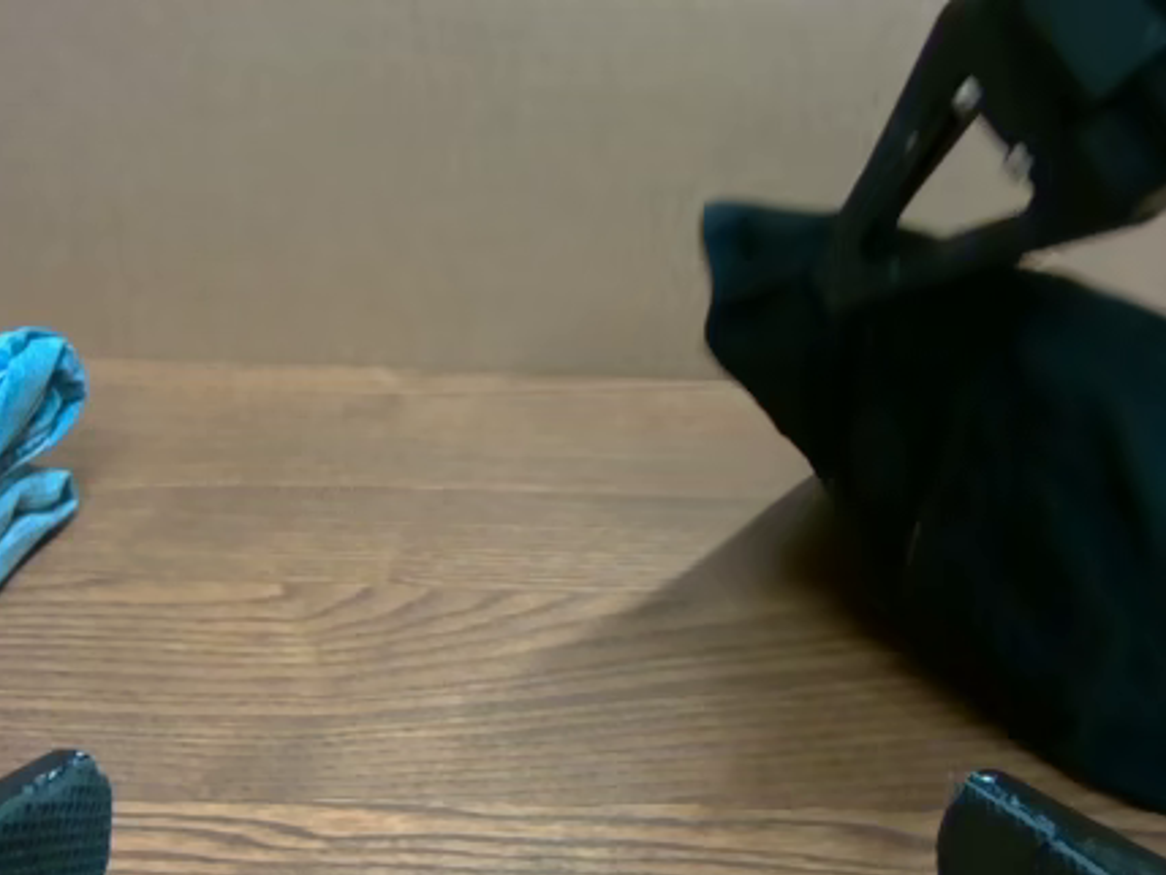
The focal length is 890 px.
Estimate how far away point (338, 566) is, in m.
0.411
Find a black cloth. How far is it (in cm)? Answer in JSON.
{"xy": [1102, 490], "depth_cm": 28.9}
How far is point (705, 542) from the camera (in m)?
0.448
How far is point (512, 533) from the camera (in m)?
0.443
